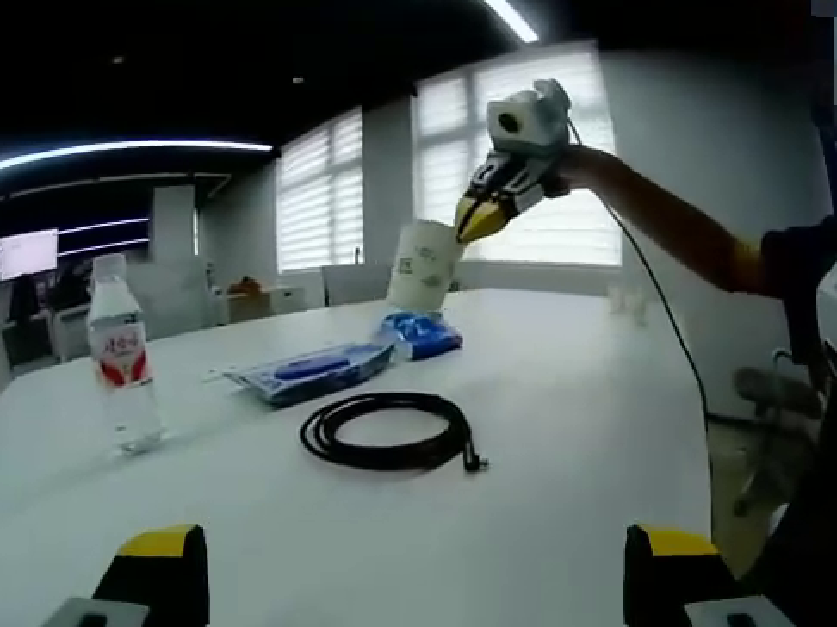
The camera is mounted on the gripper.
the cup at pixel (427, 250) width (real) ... 2 inches
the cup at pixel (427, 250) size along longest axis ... 3 inches
